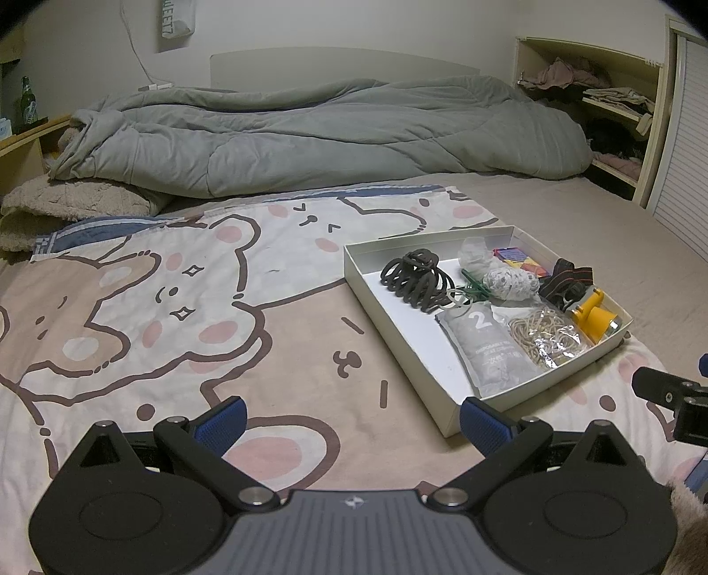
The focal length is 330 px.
Compute the depth of the spot at pixel (x=252, y=365) in camera coordinates.
Answer: 13.0 inches
Distance of the spot at pixel (x=524, y=70) from camera < 30 inches?
Answer: no
Does the spot at pixel (x=258, y=207) appear closer to the camera than the spot at pixel (x=390, y=249) in this picture?
Answer: no
Under 10 inches from the camera, the spot at pixel (x=470, y=287)?
Answer: no
distance camera the spot at pixel (x=539, y=350)
Answer: 12.9 inches
